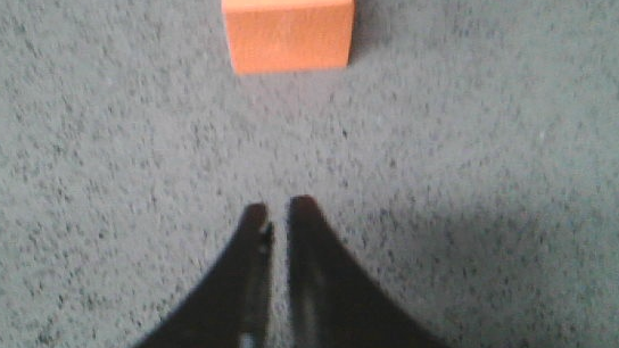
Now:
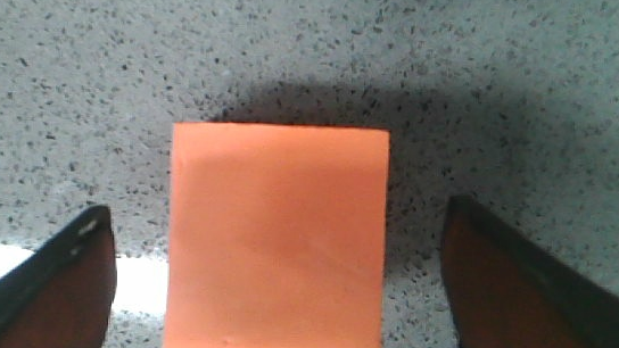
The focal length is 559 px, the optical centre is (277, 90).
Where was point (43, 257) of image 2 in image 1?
on the gripper
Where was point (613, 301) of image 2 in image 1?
on the gripper
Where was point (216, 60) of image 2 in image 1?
out of view
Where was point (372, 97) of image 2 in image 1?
out of view
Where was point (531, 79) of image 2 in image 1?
out of view
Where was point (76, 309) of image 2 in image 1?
on the gripper
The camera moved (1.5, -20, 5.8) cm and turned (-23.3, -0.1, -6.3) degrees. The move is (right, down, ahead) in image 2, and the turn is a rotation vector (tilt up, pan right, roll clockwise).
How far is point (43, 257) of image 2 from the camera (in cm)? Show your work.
In image 1: it moves with the camera, so can't triangulate
Depth by eye ≈ 9.1 cm
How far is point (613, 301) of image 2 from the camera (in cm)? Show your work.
In image 1: it moves with the camera, so can't triangulate
Depth by eye ≈ 7.5 cm
